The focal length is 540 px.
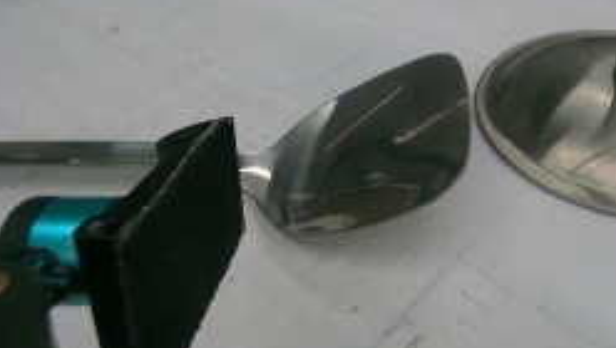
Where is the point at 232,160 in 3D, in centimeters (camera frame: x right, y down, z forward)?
(-1.3, -0.3, 9.8)

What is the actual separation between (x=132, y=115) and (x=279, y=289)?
146mm

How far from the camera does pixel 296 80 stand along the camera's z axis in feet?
0.99

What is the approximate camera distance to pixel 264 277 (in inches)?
8.25

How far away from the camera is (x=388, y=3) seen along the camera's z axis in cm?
35.8

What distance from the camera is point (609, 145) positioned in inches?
8.57

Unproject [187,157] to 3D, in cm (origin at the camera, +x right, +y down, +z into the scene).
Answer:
(-1.7, -0.3, 8.3)

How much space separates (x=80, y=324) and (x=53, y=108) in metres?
0.15

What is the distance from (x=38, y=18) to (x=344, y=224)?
1.069 feet

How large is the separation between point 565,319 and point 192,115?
0.669 ft

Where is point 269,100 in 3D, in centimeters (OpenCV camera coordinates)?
(-2.0, -4.0, 29.3)

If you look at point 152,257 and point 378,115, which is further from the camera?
point 378,115

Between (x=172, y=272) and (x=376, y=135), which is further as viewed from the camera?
(x=376, y=135)

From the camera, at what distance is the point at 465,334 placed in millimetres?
178

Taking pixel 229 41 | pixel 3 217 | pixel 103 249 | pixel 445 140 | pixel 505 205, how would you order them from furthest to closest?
1. pixel 229 41
2. pixel 3 217
3. pixel 505 205
4. pixel 445 140
5. pixel 103 249

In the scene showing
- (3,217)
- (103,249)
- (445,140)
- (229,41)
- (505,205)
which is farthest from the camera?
(229,41)

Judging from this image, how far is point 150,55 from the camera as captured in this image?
34.8cm

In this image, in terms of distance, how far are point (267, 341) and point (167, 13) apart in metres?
0.28

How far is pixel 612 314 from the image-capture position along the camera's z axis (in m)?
0.17

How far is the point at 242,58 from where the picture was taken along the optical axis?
1.081 ft

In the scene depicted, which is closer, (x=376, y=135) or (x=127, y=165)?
(x=376, y=135)

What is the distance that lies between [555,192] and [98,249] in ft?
0.64

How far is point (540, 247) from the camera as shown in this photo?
7.74 inches
